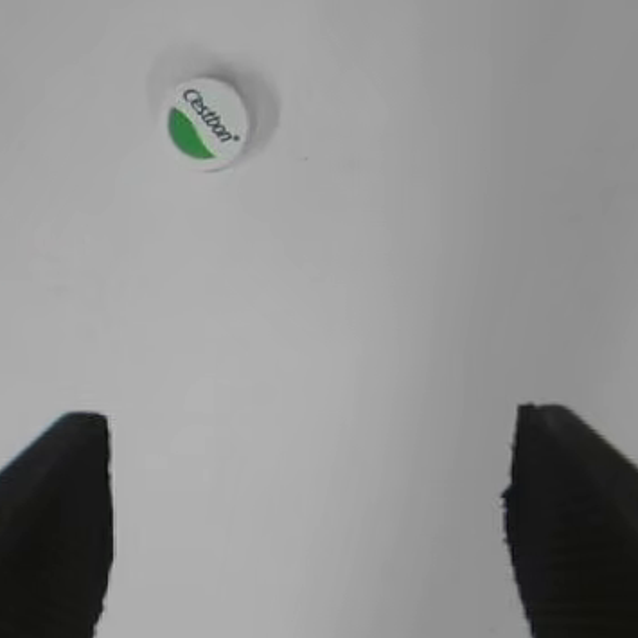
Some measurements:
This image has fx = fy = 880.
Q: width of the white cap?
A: 0.028m
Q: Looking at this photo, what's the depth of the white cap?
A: 0.283m
